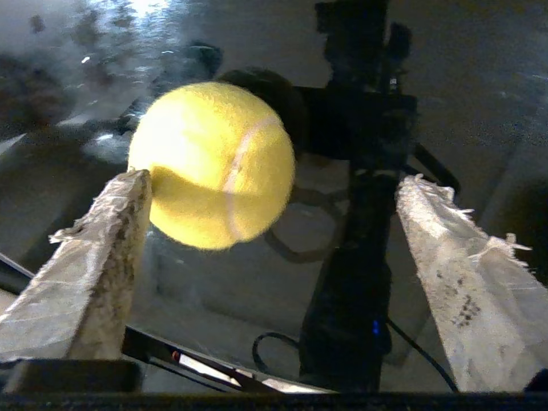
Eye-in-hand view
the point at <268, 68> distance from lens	16.6 centimeters
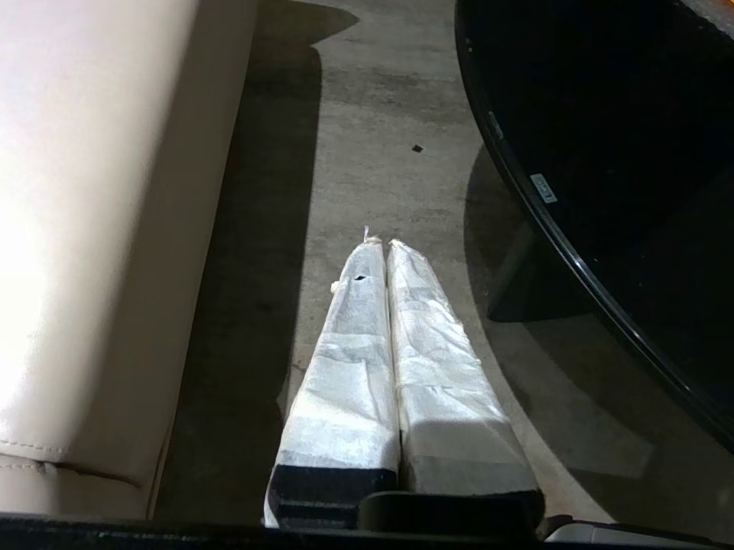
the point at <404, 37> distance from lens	111.5 centimeters
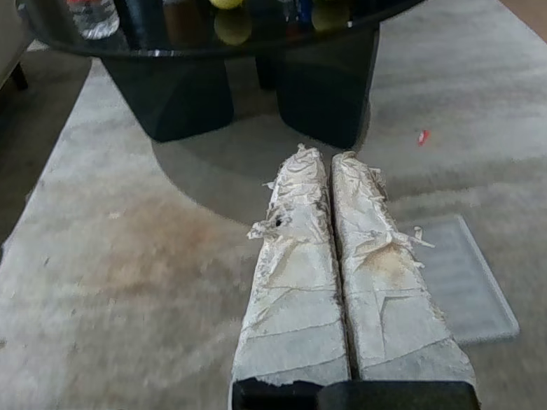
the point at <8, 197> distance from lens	117.2 centimeters
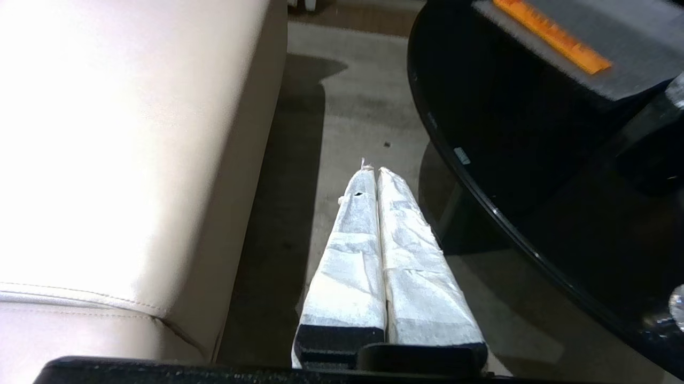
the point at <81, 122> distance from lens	38.5 centimeters
